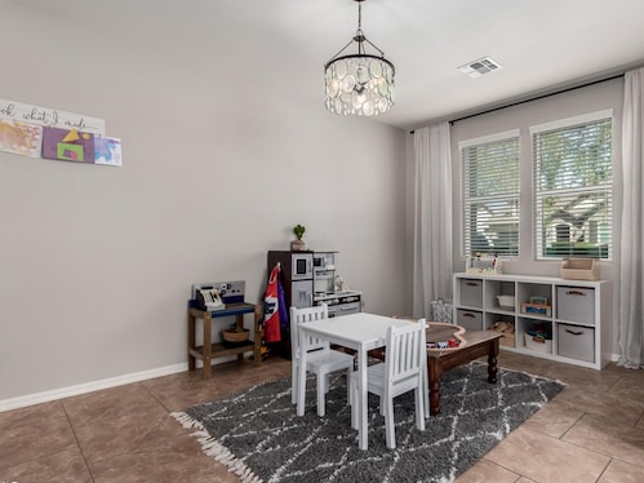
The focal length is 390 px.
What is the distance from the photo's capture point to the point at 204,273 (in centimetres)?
384

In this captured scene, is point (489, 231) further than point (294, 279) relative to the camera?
Yes

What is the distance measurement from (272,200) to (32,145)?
2097mm

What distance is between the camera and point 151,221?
353cm

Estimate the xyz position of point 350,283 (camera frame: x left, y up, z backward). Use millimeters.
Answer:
(-379, -540, -5025)

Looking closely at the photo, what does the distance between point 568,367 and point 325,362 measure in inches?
99.2

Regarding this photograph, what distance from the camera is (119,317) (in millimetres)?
3367

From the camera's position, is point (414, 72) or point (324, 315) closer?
point (324, 315)

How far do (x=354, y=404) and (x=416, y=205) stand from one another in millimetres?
3544

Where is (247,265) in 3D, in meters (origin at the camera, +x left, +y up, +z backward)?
(0.77, -0.25, -4.13)

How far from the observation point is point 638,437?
7.49 feet

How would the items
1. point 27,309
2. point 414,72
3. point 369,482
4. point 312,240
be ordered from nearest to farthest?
point 369,482 → point 27,309 → point 414,72 → point 312,240

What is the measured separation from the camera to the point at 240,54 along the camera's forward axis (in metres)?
3.56

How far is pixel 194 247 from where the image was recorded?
3.77 metres

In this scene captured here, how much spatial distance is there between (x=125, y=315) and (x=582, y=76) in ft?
16.2

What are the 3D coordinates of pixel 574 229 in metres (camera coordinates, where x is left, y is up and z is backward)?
(-2.73, 0.13, -4.07)

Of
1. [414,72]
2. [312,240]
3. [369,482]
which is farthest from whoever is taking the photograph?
[312,240]

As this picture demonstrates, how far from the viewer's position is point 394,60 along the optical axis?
358cm

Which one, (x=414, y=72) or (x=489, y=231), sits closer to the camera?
(x=414, y=72)

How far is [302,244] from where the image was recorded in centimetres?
436

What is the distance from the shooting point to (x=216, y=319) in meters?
3.90

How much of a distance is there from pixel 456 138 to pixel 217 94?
3084mm

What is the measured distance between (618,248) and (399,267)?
264cm
